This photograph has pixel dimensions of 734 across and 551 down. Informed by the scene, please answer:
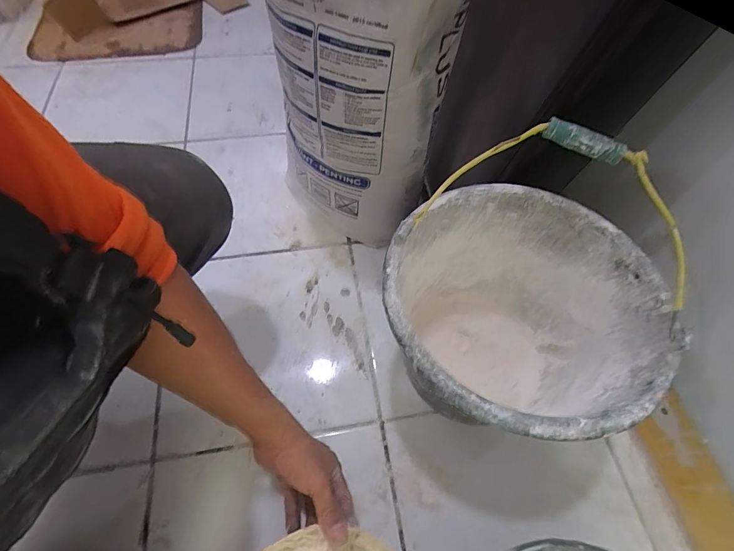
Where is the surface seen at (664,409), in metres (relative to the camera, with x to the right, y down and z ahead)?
(0.368, 0.166, 0.455)

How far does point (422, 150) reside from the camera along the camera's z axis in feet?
1.65

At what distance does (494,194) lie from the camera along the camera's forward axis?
431 mm

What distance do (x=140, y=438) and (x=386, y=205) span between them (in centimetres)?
47.2

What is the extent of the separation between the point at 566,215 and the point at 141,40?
1089mm

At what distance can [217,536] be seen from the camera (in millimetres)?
431

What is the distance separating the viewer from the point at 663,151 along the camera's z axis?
46.2cm

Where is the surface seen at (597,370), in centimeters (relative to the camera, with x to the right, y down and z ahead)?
(25.4, 10.5, 40.6)

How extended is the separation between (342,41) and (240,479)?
0.52m

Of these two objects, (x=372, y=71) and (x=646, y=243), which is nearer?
(x=372, y=71)

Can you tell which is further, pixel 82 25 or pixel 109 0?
pixel 109 0

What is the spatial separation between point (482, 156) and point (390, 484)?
0.41 meters

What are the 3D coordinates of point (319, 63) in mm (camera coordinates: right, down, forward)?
(-51, -226, 393)

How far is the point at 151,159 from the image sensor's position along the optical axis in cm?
33.6

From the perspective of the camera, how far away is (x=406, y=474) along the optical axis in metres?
0.48

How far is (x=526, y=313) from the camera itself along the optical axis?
549mm

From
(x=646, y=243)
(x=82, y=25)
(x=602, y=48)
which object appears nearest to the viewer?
(x=602, y=48)

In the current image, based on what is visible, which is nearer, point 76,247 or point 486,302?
point 76,247

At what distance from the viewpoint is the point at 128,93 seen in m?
0.83

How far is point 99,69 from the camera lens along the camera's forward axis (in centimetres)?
83.7

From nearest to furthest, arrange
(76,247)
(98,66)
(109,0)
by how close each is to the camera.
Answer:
(76,247) < (98,66) < (109,0)

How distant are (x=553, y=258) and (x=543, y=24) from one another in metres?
0.34

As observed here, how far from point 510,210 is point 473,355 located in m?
0.22
